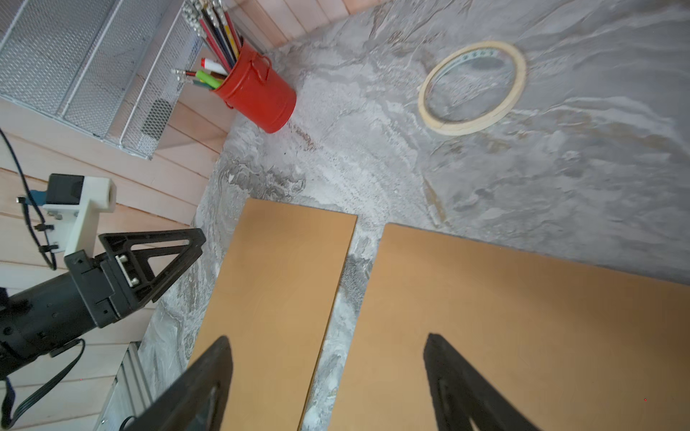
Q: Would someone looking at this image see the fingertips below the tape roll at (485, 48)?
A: yes
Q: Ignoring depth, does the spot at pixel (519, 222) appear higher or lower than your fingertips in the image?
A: higher
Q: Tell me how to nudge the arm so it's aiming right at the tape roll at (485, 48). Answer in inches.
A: right: 6.2 in and up: 4.7 in
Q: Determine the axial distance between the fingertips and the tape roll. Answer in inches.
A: about 9.1 in
